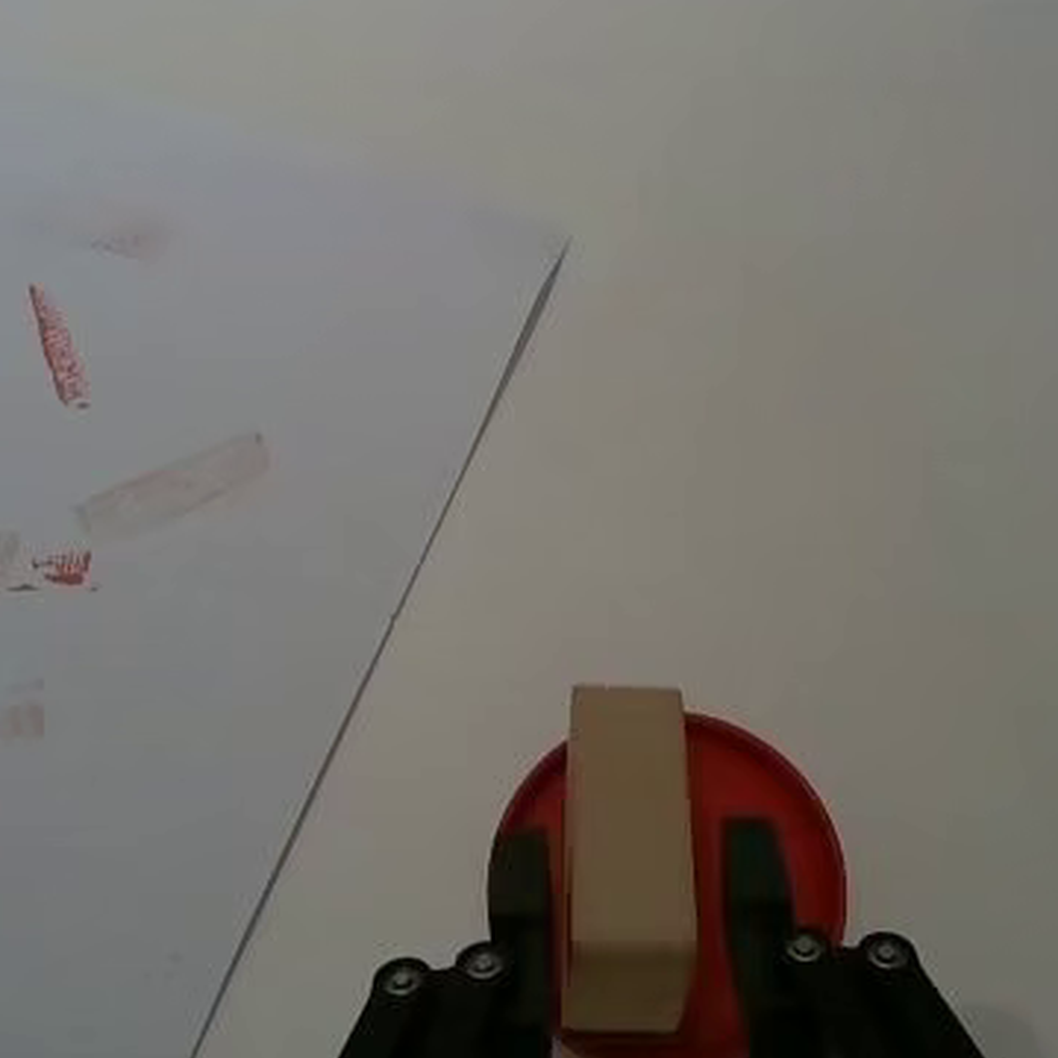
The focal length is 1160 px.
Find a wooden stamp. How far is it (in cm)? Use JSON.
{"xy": [627, 859], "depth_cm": 16.2}
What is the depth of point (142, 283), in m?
0.268
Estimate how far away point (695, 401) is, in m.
0.255
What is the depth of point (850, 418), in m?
0.252
